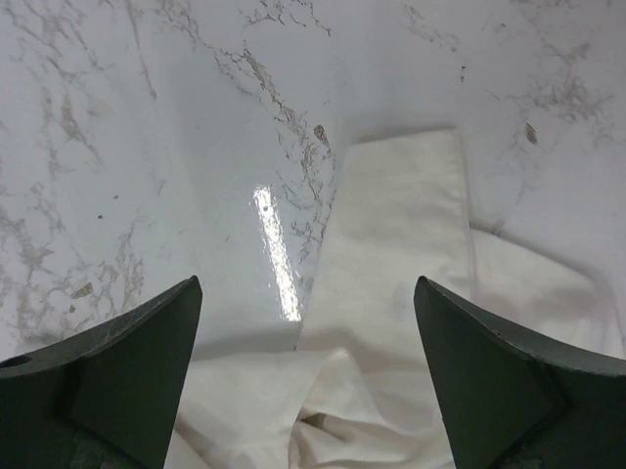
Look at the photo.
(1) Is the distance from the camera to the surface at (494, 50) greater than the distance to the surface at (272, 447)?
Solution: no
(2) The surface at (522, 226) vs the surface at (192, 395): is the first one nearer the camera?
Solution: yes
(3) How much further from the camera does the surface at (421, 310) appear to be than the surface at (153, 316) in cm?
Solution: 3.6 centimeters
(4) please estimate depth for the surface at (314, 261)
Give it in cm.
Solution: 27.5 centimeters
